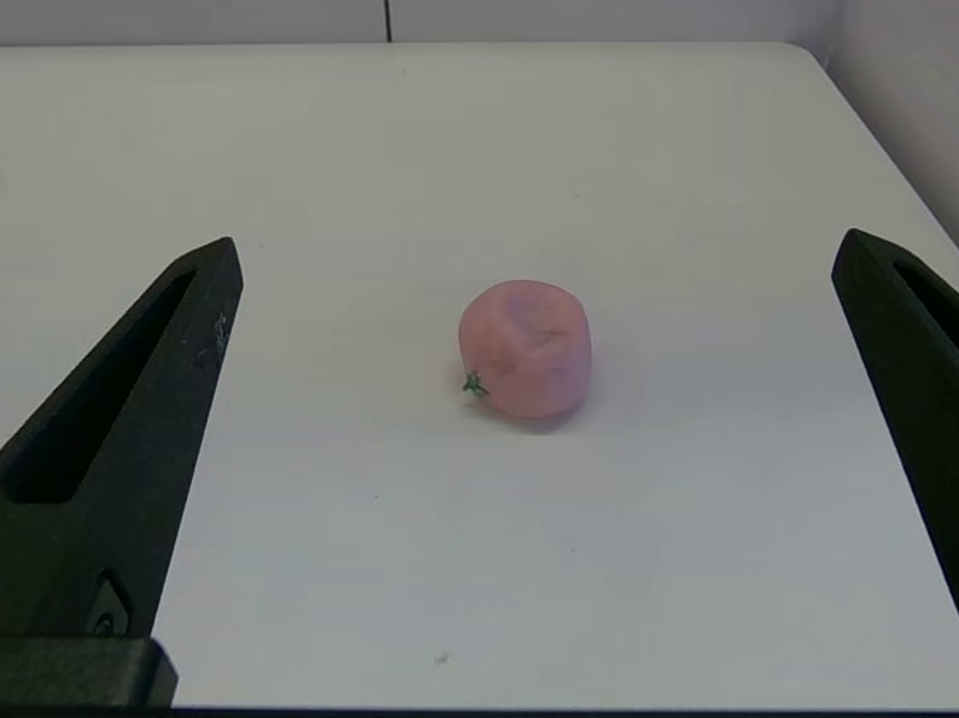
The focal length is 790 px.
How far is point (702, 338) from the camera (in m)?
0.44
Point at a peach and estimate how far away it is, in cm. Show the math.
Location: (524, 331)
Edge pixels: (524, 280), (524, 418)
Size in the image = 418 - 280 = 138 px
Real size ≈ 6.9 cm
Distance from the camera = focal length · real size / size in the image = 790 · 6.9 / 138 = 39.5 cm
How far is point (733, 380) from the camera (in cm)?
41.1
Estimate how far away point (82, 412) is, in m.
0.09
